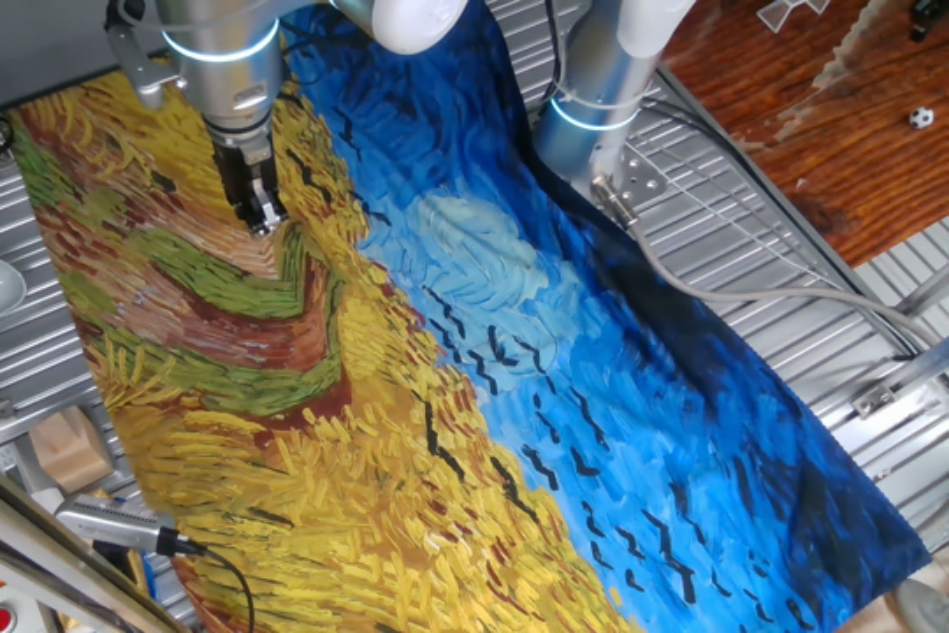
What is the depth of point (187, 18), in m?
0.65
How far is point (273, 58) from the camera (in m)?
0.72
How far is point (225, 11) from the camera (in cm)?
64.0
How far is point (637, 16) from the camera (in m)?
0.90
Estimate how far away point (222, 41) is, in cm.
66.4
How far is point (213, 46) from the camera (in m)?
0.67
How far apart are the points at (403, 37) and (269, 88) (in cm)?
15.7
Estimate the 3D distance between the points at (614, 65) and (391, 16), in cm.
45.8
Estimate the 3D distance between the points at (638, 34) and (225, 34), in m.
0.51
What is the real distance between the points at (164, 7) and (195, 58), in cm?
5.4
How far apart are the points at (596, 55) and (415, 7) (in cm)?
43.7
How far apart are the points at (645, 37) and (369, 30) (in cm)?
43.6
